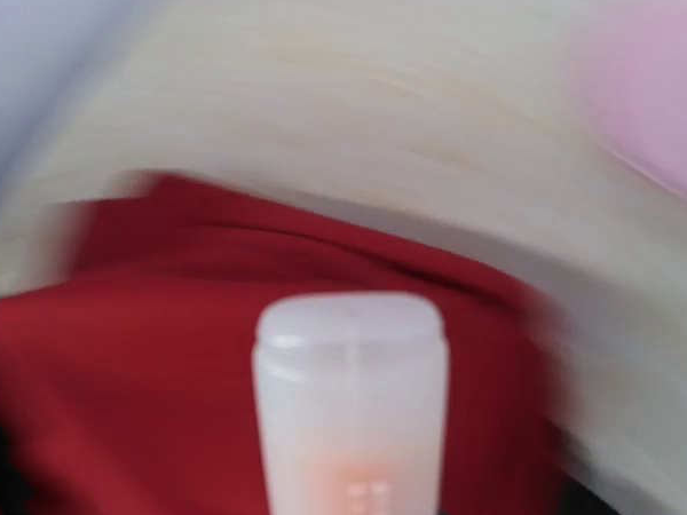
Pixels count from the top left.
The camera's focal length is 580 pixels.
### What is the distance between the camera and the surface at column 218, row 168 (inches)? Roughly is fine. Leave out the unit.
21

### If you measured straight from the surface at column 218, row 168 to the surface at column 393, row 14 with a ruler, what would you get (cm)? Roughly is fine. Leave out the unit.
23

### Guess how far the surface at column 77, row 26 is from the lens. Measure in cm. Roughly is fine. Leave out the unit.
75

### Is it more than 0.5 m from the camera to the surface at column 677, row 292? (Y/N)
N

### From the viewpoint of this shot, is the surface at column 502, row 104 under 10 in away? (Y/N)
N

